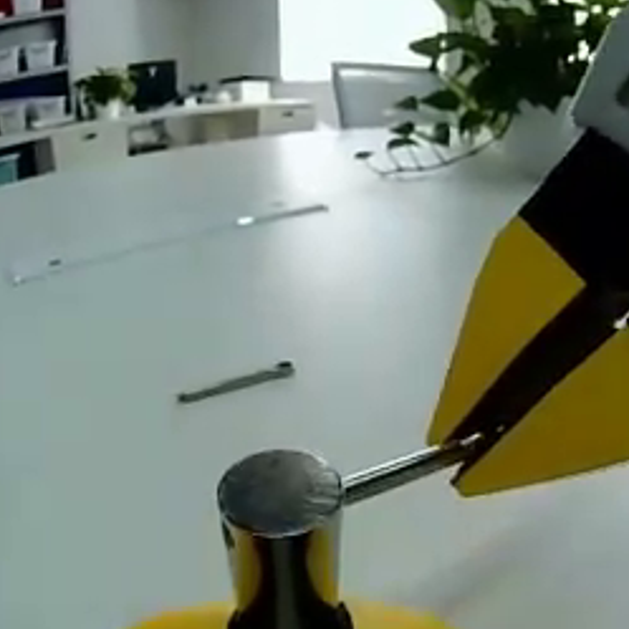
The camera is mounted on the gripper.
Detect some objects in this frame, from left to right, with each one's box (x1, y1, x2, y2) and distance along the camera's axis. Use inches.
- white storage bin: [30, 96, 68, 126], 165.3 in
- green potted plant: [76, 68, 136, 119], 111.0 in
- gray office chair: [331, 63, 442, 129], 59.5 in

